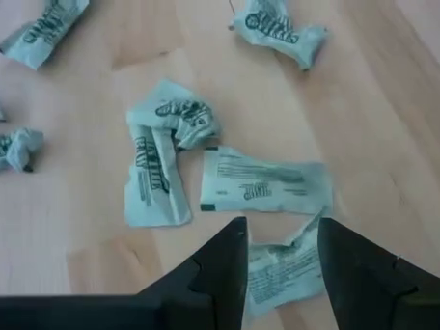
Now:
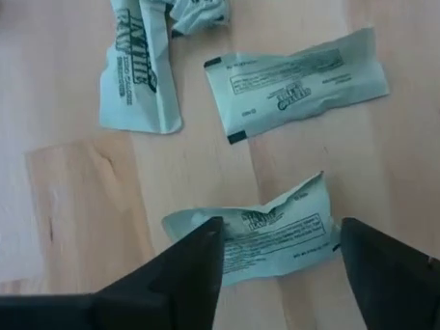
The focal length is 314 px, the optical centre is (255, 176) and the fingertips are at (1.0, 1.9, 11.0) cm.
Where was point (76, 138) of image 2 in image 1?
[108, 238]
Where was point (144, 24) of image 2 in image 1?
[156, 145]
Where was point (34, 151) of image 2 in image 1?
[73, 251]
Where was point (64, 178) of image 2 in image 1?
[98, 271]
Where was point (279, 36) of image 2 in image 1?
[258, 146]
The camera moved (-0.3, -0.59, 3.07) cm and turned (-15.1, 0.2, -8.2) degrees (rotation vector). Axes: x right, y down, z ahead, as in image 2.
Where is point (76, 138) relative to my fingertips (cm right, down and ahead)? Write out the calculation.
In image 1: (108, 238)
Lens distortion: small
Without the rotation = (108, 238) rotated by (15.1, -0.2, 8.2) degrees = (106, 133)
Parallax in x = 106 - 76 = 30 px
Pixels from centre = 106 - 255 = -149 px
Depth = (focal length * move right - pixels from centre * move ahead) / parallax = (314 * (-0.3) - (-149) * 3.07) / 30 = (-94.2 - (-457.43)) / 30 = 363.23 / 30 = 12.1 cm
Right of the camera = (x - centre x) * depth / focal length = (76 - 255) * 12.1 / 314 = -6.9 cm
Down from the camera = (y - centre y) * depth / focal length = (138 - 176) * 12.1 / 314 = -1.5 cm
From the fingertips = (right, down, depth) - fingertips = (-6.9, -1.5, 12.1) - (1.0, 1.9, 11.0) = (-7.9, -3.4, 1.1) cm
If I closed now, would that point be between the fingertips? no
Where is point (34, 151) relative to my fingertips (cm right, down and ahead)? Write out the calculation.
In image 1: (73, 251)
Lens distortion: small
Without the rotation = (73, 251) rotated by (15.1, -0.2, 8.2) degrees = (72, 141)
Parallax in x = 72 - 34 = 38 px
Pixels from centre = 72 - 255 = -183 px
Depth = (focal length * move right - pixels from centre * move ahead) / parallax = (314 * (-0.3) - (-183) * 3.07) / 38 = (-94.2 - (-561.81)) / 38 = 467.61 / 38 = 12.3 cm
Right of the camera = (x - centre x) * depth / focal length = (34 - 255) * 12.3 / 314 = -8.7 cm
Down from the camera = (y - centre y) * depth / focal length = (151 - 176) * 12.3 / 314 = -1.0 cm
From the fingertips = (right, down, depth) - fingertips = (-8.7, -1.0, 12.3) - (1.0, 1.9, 11.0) = (-9.7, -2.9, 1.3) cm
If I closed now, would that point be between the fingertips? no
